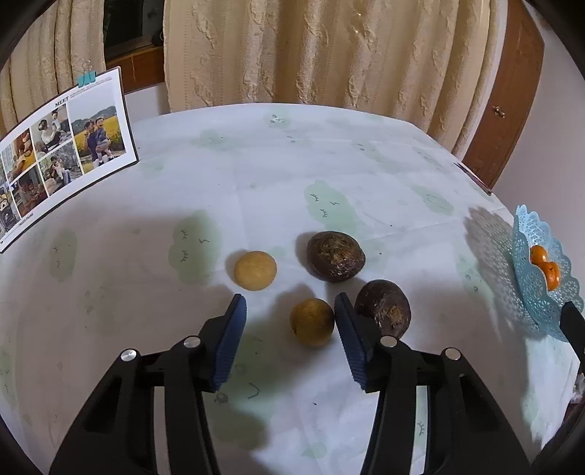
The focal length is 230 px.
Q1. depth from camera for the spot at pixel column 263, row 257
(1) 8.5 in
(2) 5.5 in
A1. (2) 5.5 in

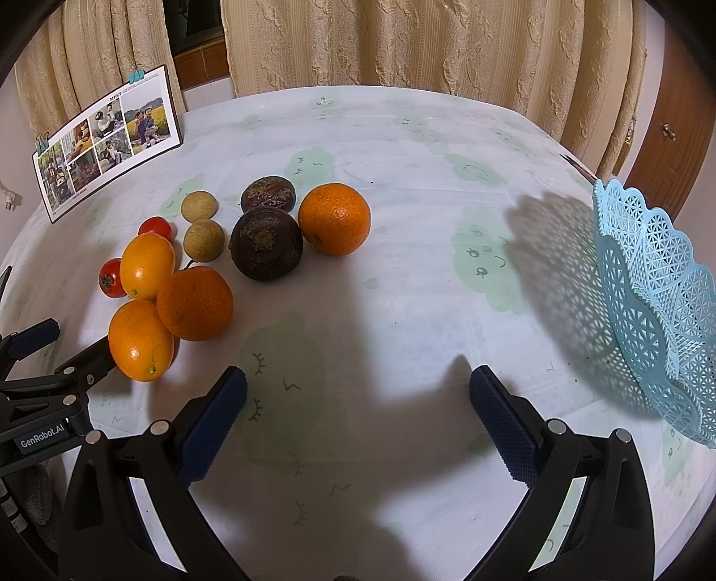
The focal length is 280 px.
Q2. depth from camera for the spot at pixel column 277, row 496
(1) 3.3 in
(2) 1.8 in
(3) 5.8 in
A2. (1) 3.3 in

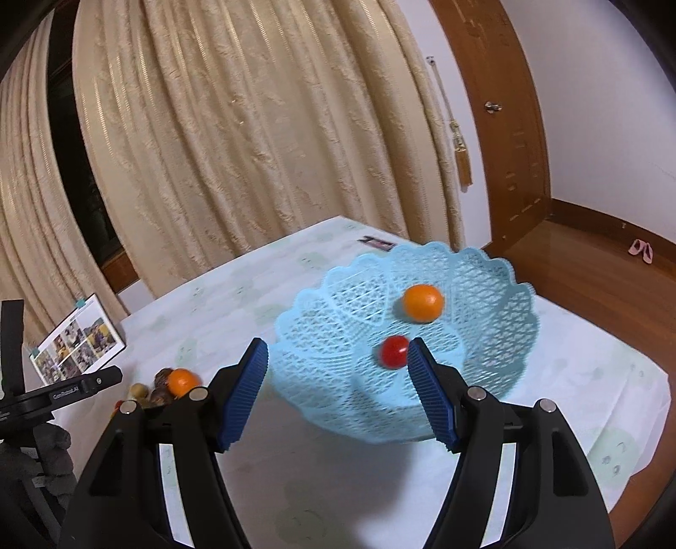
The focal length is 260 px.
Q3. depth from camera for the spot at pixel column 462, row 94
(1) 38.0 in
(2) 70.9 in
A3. (1) 38.0 in

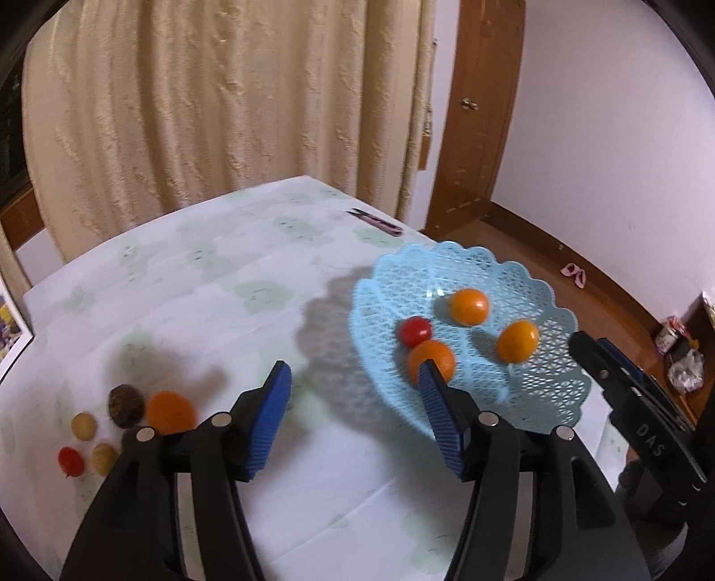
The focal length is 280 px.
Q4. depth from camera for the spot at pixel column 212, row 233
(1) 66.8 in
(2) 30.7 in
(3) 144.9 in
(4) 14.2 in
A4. (4) 14.2 in

